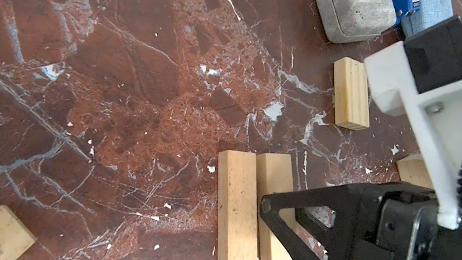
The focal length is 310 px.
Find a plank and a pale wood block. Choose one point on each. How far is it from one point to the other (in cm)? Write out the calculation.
Plank: at (411, 166), depth ≈ 30.7 cm
Pale wood block: at (350, 73), depth ≈ 28.9 cm
Difference in the image plane ≈ 10.9 cm
Depth difference = 30.7 − 28.9 = 1.8 cm
Distance = √(difference in the image plane² + depth difference²) = √(10.9² + 1.8²) = 11.0 cm
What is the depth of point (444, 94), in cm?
14.3
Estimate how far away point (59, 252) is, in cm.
18.0
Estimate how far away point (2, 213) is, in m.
0.159
